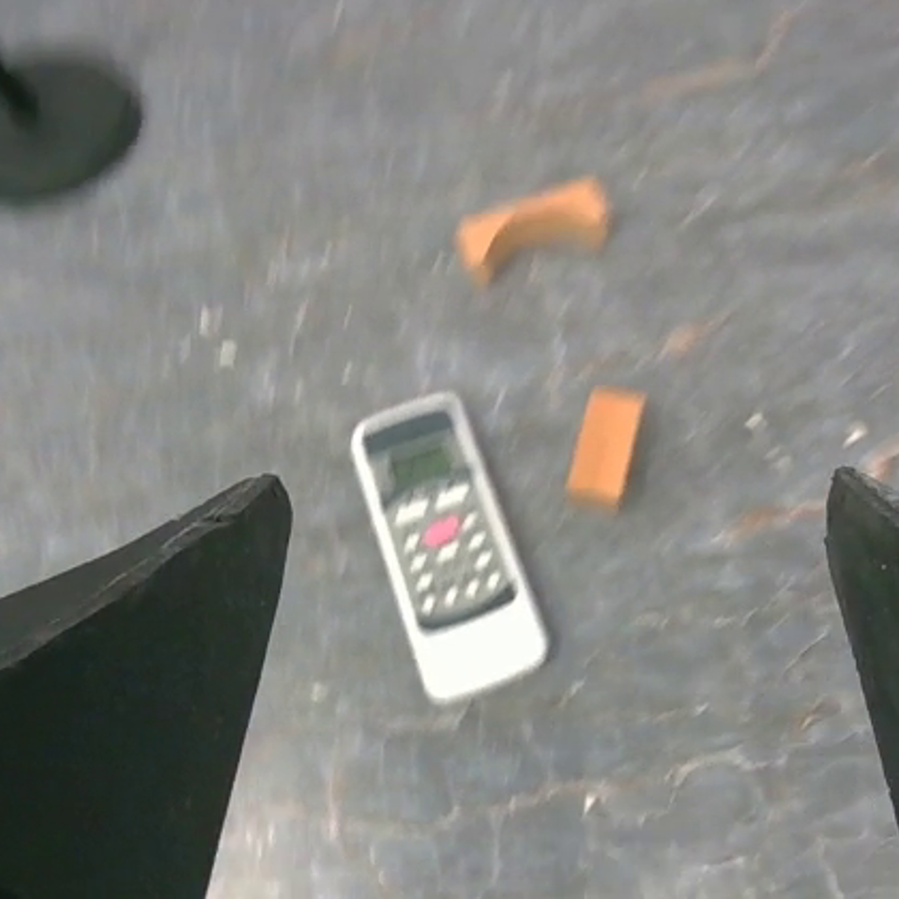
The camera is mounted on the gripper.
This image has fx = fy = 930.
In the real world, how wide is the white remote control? 0.054 meters.
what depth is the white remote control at 0.396 meters.
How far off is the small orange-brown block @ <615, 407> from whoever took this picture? 0.426 meters.
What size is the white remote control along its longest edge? 0.138 meters.
